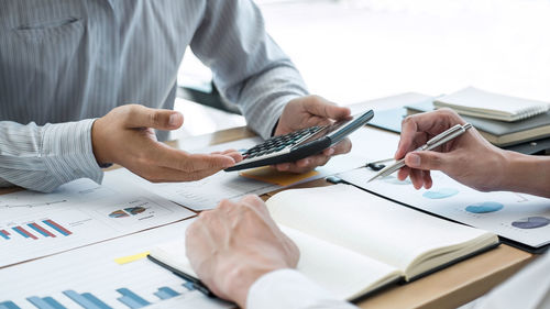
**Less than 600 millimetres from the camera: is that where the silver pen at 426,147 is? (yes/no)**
No.

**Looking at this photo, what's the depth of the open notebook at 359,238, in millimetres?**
925 millimetres.

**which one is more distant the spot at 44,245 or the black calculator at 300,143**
The black calculator at 300,143.

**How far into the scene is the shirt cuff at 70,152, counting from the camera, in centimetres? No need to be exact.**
110 centimetres.

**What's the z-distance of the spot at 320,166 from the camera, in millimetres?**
1182 millimetres.

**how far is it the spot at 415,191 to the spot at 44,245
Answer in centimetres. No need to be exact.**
38 centimetres.

